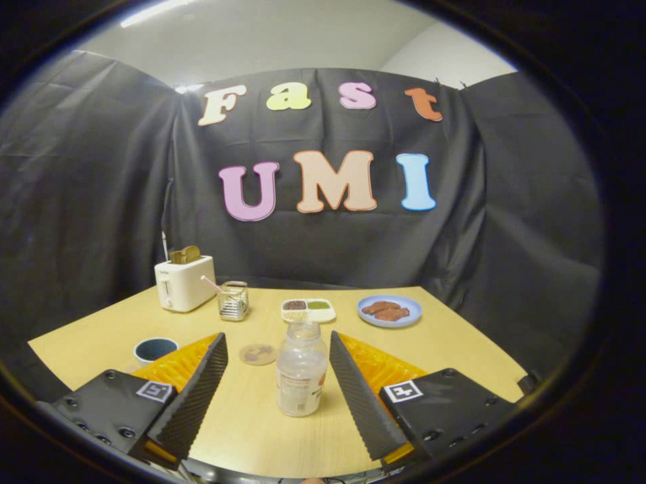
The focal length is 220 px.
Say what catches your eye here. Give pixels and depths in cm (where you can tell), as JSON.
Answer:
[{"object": "white two-part dish", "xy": [309, 310], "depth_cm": 59.3}, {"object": "wooden table", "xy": [457, 349], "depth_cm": 36.7}, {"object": "round brown coaster", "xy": [257, 353], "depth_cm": 37.4}, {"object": "dark blue cup", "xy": [155, 349], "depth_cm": 23.4}, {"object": "blue plate", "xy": [388, 324], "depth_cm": 49.4}, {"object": "small wire holder", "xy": [233, 300]}]

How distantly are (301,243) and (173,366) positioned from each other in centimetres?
86.1

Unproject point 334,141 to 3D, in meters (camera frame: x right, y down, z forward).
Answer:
(0.070, -0.519, 0.903)

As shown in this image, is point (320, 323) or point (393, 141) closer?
point (320, 323)

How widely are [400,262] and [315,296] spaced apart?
1.297ft

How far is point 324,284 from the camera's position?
95.0 centimetres

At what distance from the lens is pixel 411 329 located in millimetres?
491

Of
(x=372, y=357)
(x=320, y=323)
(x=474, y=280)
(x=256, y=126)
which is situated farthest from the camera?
(x=256, y=126)

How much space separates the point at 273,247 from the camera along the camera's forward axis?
3.123 feet

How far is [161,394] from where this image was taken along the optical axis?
46 mm

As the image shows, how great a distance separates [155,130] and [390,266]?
144.5 cm

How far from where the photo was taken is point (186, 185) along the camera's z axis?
95.3cm

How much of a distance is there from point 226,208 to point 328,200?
0.48 metres

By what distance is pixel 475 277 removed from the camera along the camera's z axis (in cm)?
80.9

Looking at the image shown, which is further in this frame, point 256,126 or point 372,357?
point 256,126

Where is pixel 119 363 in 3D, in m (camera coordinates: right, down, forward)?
(-0.382, 0.275, 0.218)

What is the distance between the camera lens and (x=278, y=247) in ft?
3.12

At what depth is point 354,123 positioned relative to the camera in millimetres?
895
